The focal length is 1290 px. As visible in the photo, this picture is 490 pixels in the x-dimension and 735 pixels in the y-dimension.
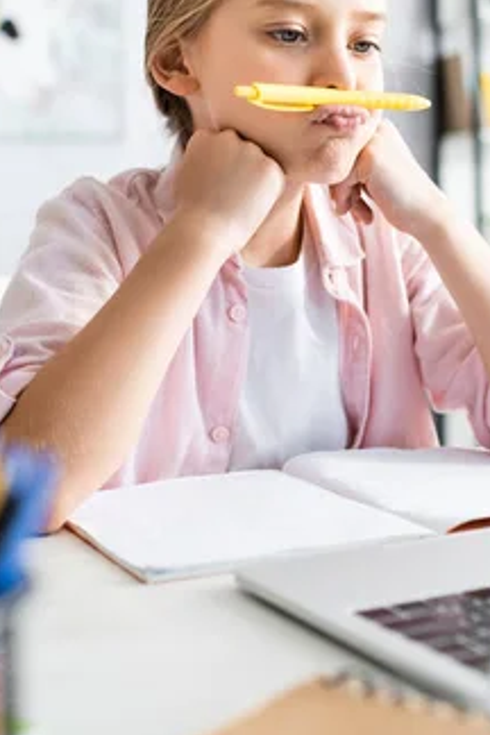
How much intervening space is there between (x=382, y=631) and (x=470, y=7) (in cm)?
312

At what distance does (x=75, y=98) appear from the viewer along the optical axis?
3.21 metres

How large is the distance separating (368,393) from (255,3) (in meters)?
0.38

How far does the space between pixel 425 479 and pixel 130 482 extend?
0.33 metres

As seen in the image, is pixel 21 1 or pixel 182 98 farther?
pixel 21 1

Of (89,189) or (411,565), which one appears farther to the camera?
(89,189)

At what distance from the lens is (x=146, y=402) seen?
0.94 metres

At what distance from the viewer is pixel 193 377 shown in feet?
3.86

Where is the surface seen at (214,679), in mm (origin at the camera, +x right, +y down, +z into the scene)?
(-13, 131, 545)

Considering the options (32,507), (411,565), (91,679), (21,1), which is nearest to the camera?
(32,507)

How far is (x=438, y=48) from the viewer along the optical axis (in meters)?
3.58

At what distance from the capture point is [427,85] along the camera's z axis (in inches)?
141

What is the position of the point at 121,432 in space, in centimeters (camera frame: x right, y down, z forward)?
(-9, 5, 91)

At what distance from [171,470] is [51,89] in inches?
87.1

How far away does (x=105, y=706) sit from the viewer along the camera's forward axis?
516 mm

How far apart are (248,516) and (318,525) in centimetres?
5

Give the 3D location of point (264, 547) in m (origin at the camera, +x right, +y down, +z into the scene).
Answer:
(0.01, 0.10, 0.74)

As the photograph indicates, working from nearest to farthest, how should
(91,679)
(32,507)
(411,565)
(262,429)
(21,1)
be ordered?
1. (32,507)
2. (91,679)
3. (411,565)
4. (262,429)
5. (21,1)

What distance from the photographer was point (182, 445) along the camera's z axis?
1.15 metres

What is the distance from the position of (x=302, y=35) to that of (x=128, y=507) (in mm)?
470

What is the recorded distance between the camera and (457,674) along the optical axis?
0.50 m

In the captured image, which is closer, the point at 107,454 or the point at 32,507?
the point at 32,507

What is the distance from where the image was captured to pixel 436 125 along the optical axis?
11.7 ft
